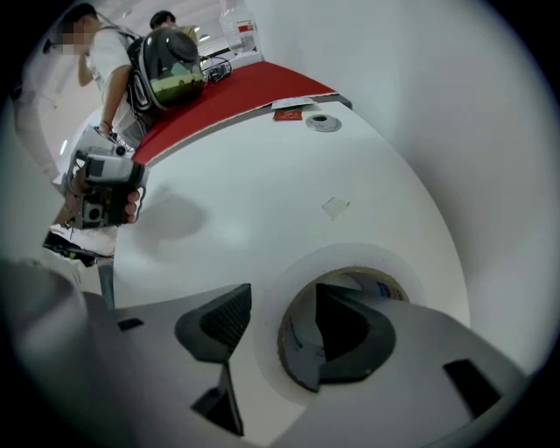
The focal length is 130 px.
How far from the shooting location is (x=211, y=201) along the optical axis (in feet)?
0.577

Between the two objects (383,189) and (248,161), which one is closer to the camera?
(383,189)

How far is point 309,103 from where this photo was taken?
0.229 meters

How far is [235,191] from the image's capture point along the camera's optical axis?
0.176m

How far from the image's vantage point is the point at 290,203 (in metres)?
0.159

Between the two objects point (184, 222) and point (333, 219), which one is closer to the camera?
point (333, 219)

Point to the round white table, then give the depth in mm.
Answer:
(262,175), 181 mm

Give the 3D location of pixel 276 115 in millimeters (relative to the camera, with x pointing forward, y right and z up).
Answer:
(234, -9, 220)

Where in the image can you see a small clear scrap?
(335, 206)

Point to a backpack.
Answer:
[171, 70]

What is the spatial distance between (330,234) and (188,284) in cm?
18.0

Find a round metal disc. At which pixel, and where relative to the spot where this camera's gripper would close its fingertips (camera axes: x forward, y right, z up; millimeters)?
(321, 123), offset (105, 83, 237)

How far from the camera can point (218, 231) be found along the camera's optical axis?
0.157 m

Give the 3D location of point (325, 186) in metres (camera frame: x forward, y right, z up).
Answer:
(0.162, 0.057, 0.044)

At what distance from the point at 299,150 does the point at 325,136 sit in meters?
0.060

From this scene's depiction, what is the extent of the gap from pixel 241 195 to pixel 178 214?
108 millimetres

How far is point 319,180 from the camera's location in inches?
6.55

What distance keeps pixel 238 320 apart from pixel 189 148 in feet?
1.128

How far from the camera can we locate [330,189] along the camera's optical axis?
160 millimetres

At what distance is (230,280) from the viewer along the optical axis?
0.435ft
